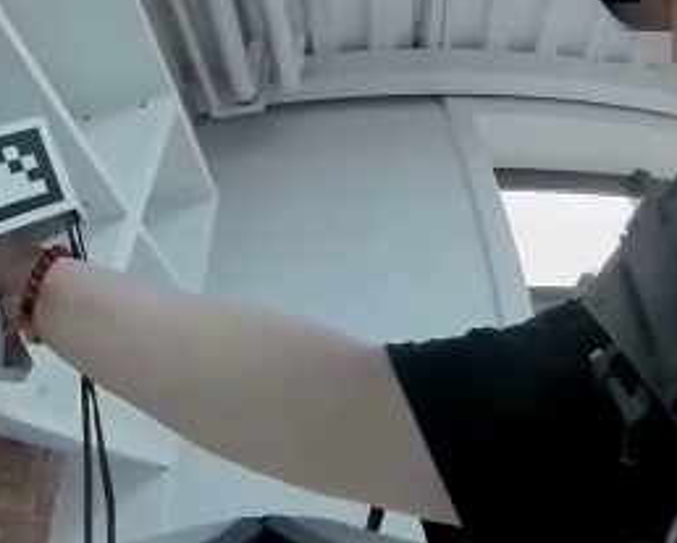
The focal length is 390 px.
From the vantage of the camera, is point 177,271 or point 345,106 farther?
point 345,106

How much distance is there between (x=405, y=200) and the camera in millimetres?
1388

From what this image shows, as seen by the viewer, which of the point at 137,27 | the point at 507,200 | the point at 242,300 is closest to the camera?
the point at 137,27

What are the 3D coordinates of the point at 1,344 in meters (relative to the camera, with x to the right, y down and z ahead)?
(-0.210, 0.041, 0.190)

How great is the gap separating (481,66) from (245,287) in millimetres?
1345

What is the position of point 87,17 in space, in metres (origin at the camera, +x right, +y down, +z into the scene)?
(-0.397, -0.453, 0.542)

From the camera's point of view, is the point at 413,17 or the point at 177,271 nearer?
the point at 177,271

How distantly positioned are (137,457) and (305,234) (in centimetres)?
92.8

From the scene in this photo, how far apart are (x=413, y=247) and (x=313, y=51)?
105.9 centimetres

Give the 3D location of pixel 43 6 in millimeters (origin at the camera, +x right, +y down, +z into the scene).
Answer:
(-464, -473, 500)

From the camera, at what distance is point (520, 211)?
1.789m

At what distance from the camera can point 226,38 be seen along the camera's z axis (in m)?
1.191

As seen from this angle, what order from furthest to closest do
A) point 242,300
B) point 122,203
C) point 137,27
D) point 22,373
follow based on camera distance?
point 242,300
point 137,27
point 122,203
point 22,373

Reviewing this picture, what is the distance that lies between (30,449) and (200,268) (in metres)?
0.531

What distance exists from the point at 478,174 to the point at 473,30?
2.418ft

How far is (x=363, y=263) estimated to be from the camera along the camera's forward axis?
124.7 centimetres

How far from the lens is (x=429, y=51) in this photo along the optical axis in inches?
66.63

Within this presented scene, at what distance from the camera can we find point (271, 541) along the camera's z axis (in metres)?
0.087

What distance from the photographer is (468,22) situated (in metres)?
1.615

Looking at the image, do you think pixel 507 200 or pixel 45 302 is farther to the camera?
pixel 507 200

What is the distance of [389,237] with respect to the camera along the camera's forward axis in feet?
4.271

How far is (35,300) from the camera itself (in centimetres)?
20.8

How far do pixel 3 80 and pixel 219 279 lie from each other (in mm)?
939
